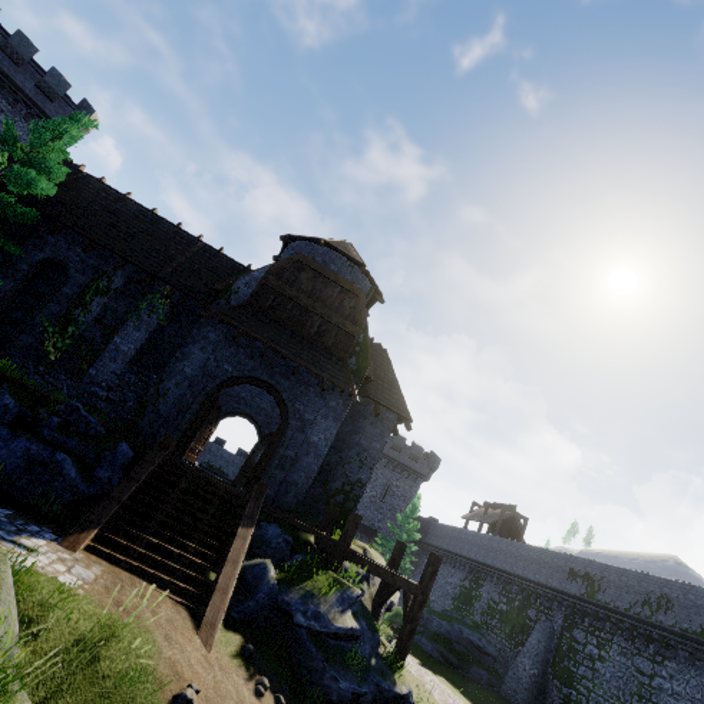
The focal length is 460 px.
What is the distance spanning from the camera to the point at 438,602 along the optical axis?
46.6m

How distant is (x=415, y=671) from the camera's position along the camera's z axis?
22827 millimetres

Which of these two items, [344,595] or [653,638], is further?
[653,638]

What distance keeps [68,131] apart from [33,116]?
2092cm

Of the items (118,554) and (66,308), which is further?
(66,308)

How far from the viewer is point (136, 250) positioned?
20.1m

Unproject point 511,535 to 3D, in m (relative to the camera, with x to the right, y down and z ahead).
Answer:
(16.63, 18.99, 47.03)

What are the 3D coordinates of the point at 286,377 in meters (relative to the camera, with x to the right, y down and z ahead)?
(-2.41, 0.96, 17.51)

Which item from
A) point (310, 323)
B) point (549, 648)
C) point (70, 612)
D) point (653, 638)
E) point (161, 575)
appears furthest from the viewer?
point (549, 648)

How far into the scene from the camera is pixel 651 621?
25182 millimetres

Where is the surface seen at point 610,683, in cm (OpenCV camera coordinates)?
(1510, 1928, 2627)

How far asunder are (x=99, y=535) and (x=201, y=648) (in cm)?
386

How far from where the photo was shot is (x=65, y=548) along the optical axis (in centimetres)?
900

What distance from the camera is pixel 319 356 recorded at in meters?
17.7

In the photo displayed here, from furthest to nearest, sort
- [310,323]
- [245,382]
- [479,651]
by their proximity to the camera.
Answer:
[479,651]
[310,323]
[245,382]

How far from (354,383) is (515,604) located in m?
29.4

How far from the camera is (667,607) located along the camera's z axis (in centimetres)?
2480

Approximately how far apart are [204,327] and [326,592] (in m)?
9.93

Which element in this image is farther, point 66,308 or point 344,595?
point 66,308

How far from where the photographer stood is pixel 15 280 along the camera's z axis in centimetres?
1873

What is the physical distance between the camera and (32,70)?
106ft

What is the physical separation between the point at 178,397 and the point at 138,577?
761cm

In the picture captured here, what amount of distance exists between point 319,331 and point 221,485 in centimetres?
707
